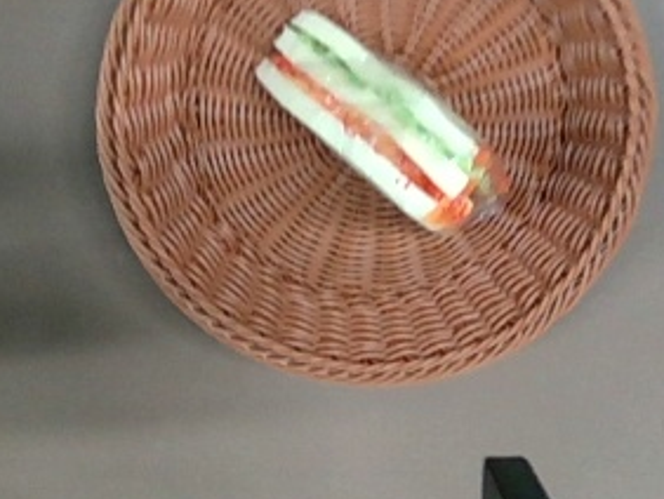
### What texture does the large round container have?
A woven, wicker-like texture

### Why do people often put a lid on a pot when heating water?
A lid traps heat, so the water boils faster.

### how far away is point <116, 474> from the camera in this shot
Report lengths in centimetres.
Roughly 61.8cm.

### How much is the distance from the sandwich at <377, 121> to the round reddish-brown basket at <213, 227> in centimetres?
I get 14.4cm.

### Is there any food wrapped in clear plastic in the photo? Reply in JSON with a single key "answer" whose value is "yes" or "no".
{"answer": "yes"}

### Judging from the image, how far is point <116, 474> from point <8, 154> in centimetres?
That's roughly 22.4cm.

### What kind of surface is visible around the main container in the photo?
It is a plain, smooth grey surface.

